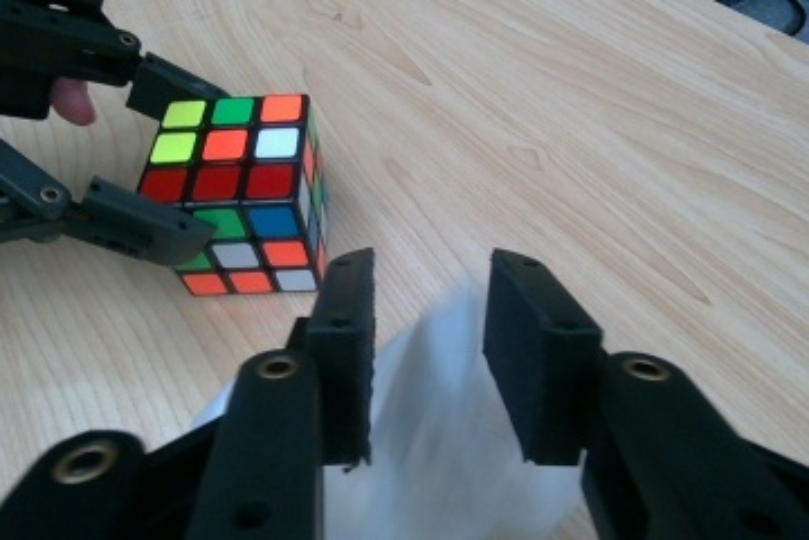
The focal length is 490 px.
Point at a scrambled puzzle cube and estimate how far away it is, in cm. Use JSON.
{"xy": [234, 167], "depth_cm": 16.6}
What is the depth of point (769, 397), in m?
0.17
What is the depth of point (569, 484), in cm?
15.7
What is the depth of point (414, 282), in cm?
20.4
